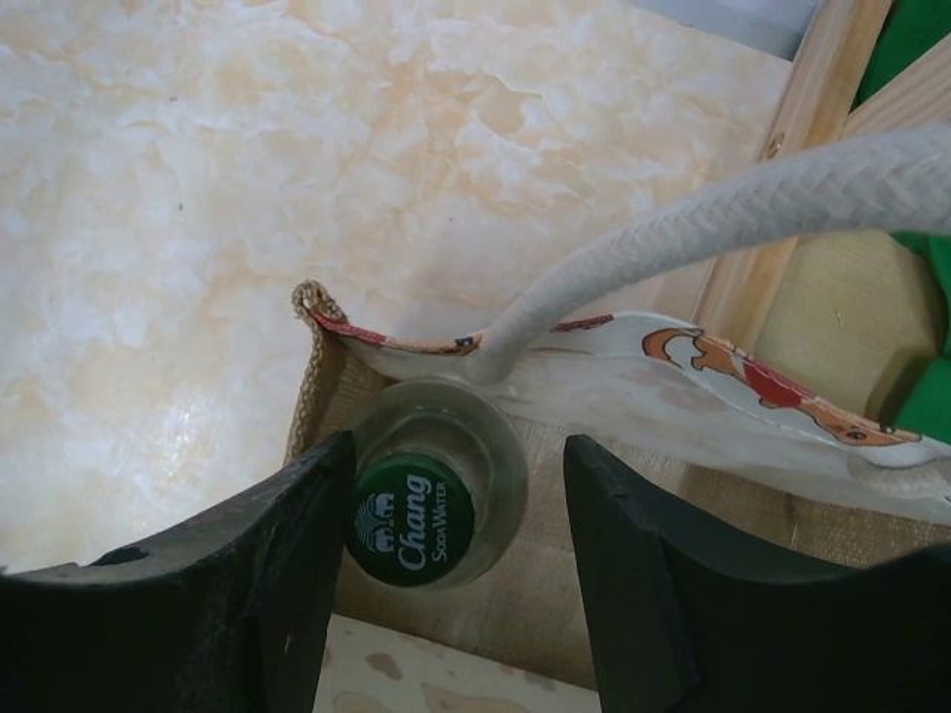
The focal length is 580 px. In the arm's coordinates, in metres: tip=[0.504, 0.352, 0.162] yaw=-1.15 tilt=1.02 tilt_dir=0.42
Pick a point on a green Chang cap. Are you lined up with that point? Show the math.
Green Chang cap: pixel (410, 528)
Where the gripper would land if lowered vertically: (460, 440)
Offset right in the picture ~ -0.009 m
Offset up in the picture ~ -0.018 m
Picture right, in the arm's axes = (cos(yaw), sin(yaw)) = (cos(-1.15), sin(-1.15)) = (0.408, -0.913)
Picture up, in the arm's axes = (-sin(yaw), cos(yaw)) = (0.913, 0.408)
Move = offset right * picture right + offset up * picture up = -0.009 * (0.408, -0.913) + (-0.018) * (0.913, 0.408) = (-0.020, 0.001) m
New position = tip + move = (0.504, 0.352) + (-0.020, 0.001) = (0.484, 0.353) m
Distance to move = sqrt((-0.020)**2 + 0.001**2) = 0.02002 m
Lined up (within 0.02 m)? 0.02002 >= 0.02, so no
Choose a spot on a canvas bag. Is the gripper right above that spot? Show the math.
Canvas bag: pixel (645, 379)
Where the gripper would land if lowered vertically: (460, 440)
Offset right in the picture ~ 0.058 m
Offset up in the picture ~ 0.020 m
Picture right, in the arm's axes = (cos(yaw), sin(yaw)) = (cos(-1.15), sin(-1.15)) = (0.408, -0.913)
Picture up, in the arm's axes = (-sin(yaw), cos(yaw)) = (0.913, 0.408)
Move = offset right * picture right + offset up * picture up = 0.058 * (0.408, -0.913) + 0.020 * (0.913, 0.408) = (0.042, -0.045) m
New position = tip + move = (0.504, 0.352) + (0.042, -0.045) = (0.546, 0.307) m
Distance to move = sqrt(0.042**2 + (-0.045)**2) = 0.062 m
Lined up (within 0.02 m)? 0.062 >= 0.02, so no
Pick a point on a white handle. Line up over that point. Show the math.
White handle: pixel (886, 181)
Where the gripper would land if lowered vertically: (460, 440)
Offset right in the picture ~ 0.039 m
Offset up in the picture ~ 0.022 m
Picture right, in the arm's axes = (cos(yaw), sin(yaw)) = (cos(-1.15), sin(-1.15)) = (0.408, -0.913)
Picture up, in the arm's axes = (-sin(yaw), cos(yaw)) = (0.913, 0.408)
Move = offset right * picture right + offset up * picture up = 0.039 * (0.408, -0.913) + 0.022 * (0.913, 0.408) = (0.036, -0.027) m
New position = tip + move = (0.504, 0.352) + (0.036, -0.027) = (0.540, 0.325) m
Distance to move = sqrt(0.036**2 + (-0.027)**2) = 0.045 m
Lined up to begin with (within 0.02 m)? 0.045 >= 0.02, so no
